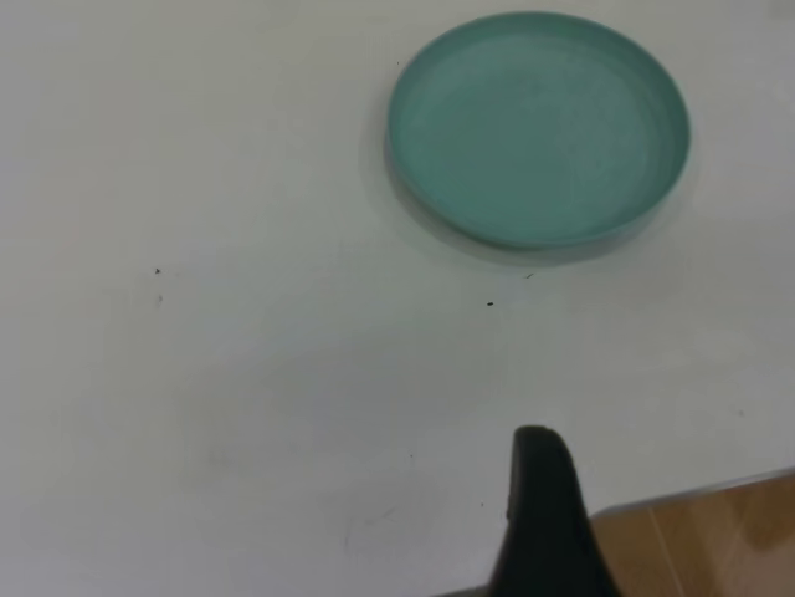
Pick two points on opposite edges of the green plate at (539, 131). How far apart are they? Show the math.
Actual size ≈ 19.6 cm
Edges: (388, 129), (688, 129)
Size in pixels = 688 - 388 = 300 px
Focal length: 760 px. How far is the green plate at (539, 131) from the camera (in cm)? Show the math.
Distance = focal length * actual size / size in pixels = 760 * 19.6 / 300 = 49.7 cm
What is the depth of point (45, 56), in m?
0.567
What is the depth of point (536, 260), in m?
0.483
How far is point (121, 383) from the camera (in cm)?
45.3
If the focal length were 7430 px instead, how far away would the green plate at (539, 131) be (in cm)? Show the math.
Distance = focal length * actual size / size in pixels = 7430 * 19.6 / 300 = 485.4 cm
